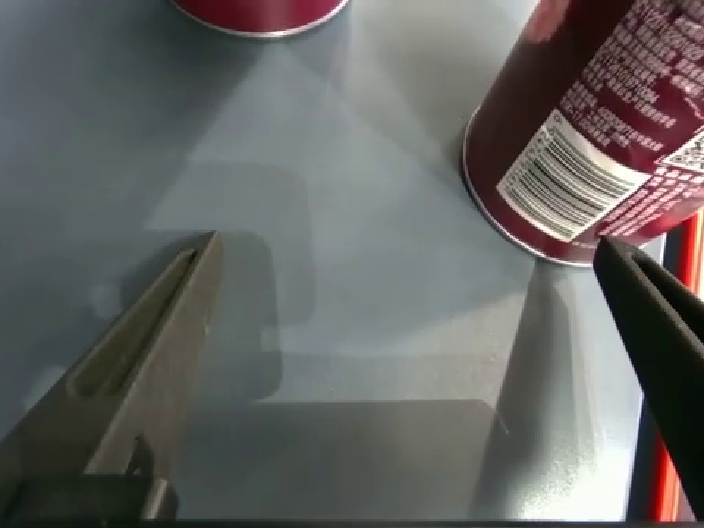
Q1. Could you estimate how far the surface at column 565, row 408 is from the camera, in cm? No need to be exact.
A1. 12 cm.

Q2. camera-to-surface at column 198, row 28 minus camera-to-surface at column 429, row 345, in cm? No need to be exact.
A2. 3 cm.

Q3. what depth is the surface at column 402, row 112 at
[cm] No need to be exact.
A3. 15 cm.

Q4. Could you figure out which of the surface at column 162, row 253 and the surface at column 57, row 37 is farther away?
A4. The surface at column 57, row 37.

